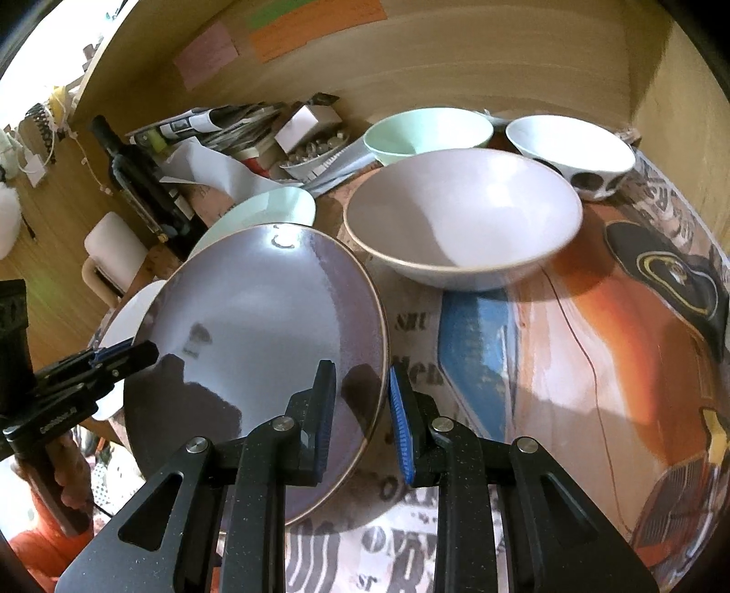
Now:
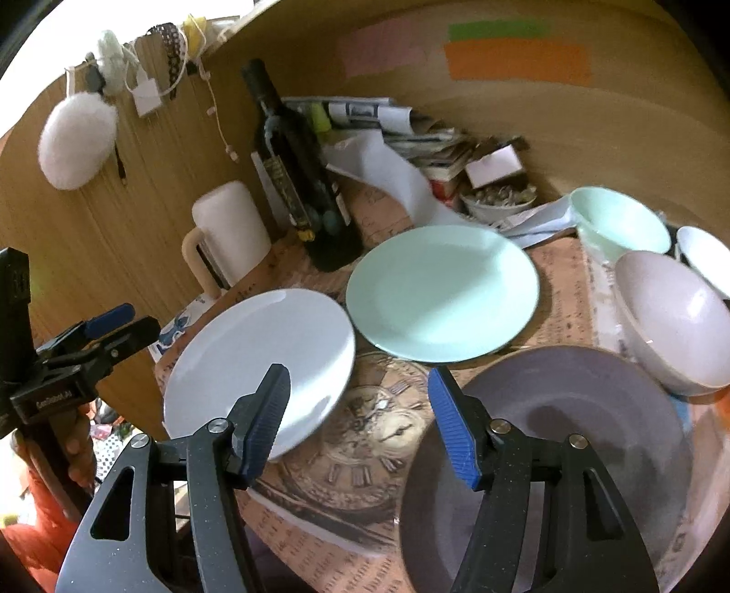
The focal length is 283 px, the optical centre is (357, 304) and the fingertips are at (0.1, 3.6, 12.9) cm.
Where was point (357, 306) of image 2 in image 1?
[194, 291]
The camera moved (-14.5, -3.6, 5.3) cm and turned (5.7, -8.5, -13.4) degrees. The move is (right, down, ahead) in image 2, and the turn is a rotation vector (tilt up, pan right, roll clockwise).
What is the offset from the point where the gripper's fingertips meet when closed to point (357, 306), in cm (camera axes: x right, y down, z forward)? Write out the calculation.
In image 1: (194, 291)
Lens distortion: too large to triangulate
Depth ~ 25.9 cm
Right of the camera = (x - centre x) * depth / focal length = (357 - 357) * 25.9 / 283 = 0.0 cm
Down from the camera = (y - centre y) * depth / focal length = (306 - 304) * 25.9 / 283 = 0.2 cm
From the fingertips = (right, down, depth) - fingertips = (0.0, 0.2, 25.9) - (0.1, 3.6, 12.9) = (-0.1, -3.4, 13.0) cm
Would the fingertips close on that exact spot? no
